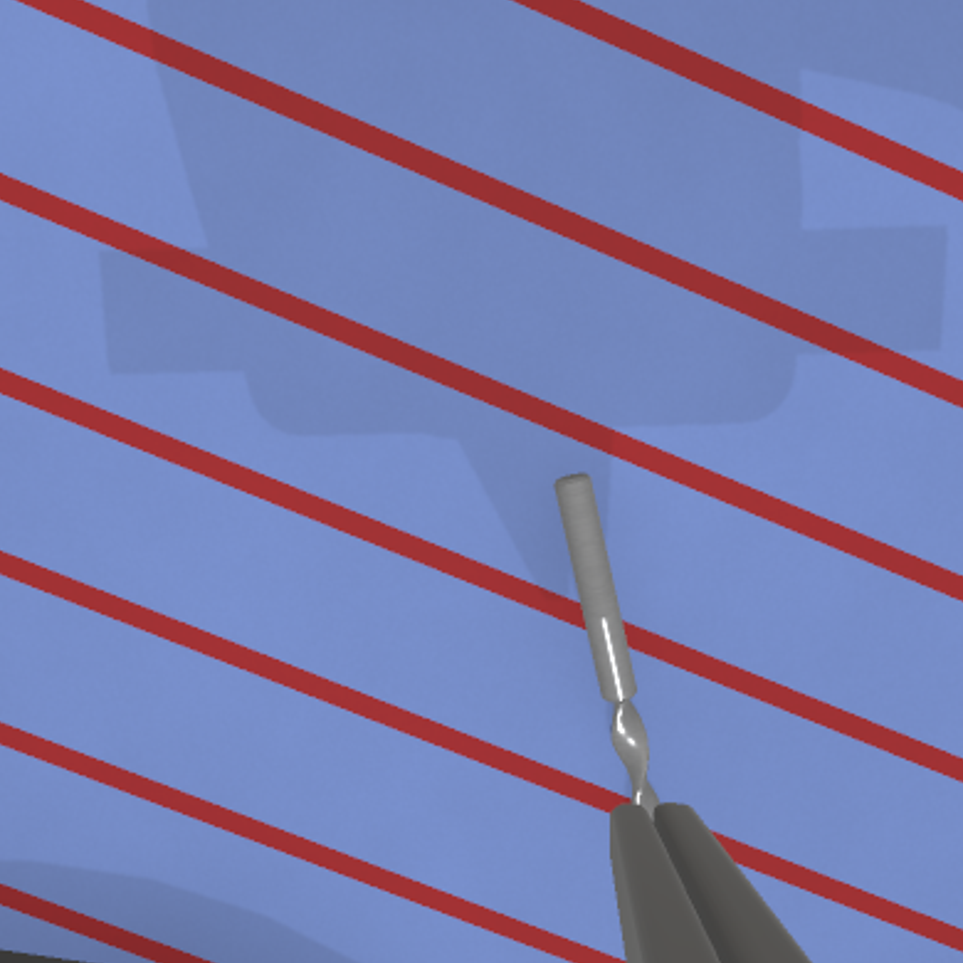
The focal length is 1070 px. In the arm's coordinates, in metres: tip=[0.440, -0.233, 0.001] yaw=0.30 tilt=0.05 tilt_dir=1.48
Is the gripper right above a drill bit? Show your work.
Drill bit: at (606, 628)
Going straight down, the gripper lands at: (584, 689)
Offset right in the image ≈ 0.002 m
Offset up in the image ≈ 0.010 m
Image right, in the arm's axes = (cos(yaw), sin(yaw)) = (cos(0.30), sin(0.30)) = (0.955, 0.296)
Image up, in the arm's axes = (-sin(yaw), cos(yaw)) = (-0.296, 0.955)
Move = offset right · image right + offset up · image up = 0.002 · (0.955, 0.296) + 0.010 · (-0.296, 0.955) = (-0.001, 0.010) m
New position = tip + move = (0.440, -0.233) + (-0.001, 0.010) = (0.439, -0.223) m
Length of the move = √((-0.001)² + 0.010²) = 0.010 m
Lined up (within 0.02 m)? 0.010 < 0.02, so yes
